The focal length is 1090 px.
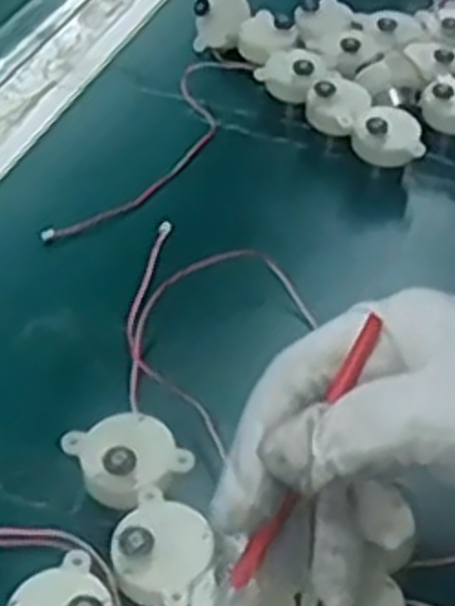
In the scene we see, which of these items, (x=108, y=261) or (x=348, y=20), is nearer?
(x=108, y=261)

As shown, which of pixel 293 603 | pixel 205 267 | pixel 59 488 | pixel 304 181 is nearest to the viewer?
pixel 293 603

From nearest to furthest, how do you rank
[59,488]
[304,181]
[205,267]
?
[59,488] < [205,267] < [304,181]

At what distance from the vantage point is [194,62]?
0.58 m

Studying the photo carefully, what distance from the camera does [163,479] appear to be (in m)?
0.37

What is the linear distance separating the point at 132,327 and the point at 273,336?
5.9 cm

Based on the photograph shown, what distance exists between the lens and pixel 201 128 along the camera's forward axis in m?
0.55

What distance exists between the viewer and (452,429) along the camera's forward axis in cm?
27.9

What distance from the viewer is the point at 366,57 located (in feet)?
1.84

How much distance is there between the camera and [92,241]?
0.49m

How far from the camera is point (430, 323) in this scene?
0.30m

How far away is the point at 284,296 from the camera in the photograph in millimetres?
462

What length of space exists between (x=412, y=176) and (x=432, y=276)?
0.06m

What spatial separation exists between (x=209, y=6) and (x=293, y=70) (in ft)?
0.26

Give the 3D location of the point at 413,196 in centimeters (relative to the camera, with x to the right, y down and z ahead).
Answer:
(9.2, -5.3, 53.6)

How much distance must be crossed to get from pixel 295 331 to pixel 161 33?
235 mm

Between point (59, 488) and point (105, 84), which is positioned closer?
point (59, 488)

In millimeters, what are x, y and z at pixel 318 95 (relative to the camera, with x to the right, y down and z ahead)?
(45, -101, 528)

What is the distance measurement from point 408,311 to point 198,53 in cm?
33.0

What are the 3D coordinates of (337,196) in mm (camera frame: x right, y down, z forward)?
(53, -52, 527)

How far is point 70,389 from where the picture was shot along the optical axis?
0.43 metres

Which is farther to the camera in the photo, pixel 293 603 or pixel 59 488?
pixel 59 488
